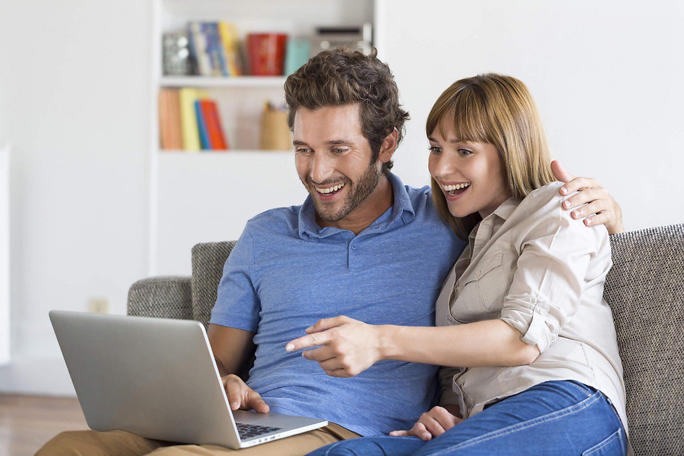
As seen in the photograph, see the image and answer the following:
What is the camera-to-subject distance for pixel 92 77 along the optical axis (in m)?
3.62

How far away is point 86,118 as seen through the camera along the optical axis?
11.9ft

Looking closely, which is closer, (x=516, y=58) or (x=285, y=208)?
(x=285, y=208)

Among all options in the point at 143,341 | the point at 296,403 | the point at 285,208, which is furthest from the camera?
the point at 285,208

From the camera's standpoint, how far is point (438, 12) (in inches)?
129

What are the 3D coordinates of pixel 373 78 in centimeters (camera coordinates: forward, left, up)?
(180, -8, 37)

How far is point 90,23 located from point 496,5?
1953mm

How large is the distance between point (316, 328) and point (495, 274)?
41 cm

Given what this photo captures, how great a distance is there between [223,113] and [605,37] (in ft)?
6.05

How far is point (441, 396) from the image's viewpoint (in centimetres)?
166

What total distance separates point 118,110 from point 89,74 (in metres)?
0.23

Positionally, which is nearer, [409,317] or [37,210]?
[409,317]

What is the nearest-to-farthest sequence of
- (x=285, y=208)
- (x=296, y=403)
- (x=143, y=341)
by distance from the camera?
(x=143, y=341) → (x=296, y=403) → (x=285, y=208)

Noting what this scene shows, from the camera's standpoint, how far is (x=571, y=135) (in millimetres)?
3184

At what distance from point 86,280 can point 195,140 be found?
89 centimetres

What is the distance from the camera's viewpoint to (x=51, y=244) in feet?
12.1

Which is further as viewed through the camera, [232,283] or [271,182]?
[271,182]

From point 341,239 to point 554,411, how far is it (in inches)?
25.9

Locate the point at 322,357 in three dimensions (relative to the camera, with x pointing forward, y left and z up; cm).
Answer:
(123, 3, -22)

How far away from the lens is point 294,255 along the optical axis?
1711mm

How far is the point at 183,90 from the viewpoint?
11.7ft

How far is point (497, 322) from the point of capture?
51.8 inches

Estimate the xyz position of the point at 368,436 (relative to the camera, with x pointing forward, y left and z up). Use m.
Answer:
(1.46, -0.05, -0.41)
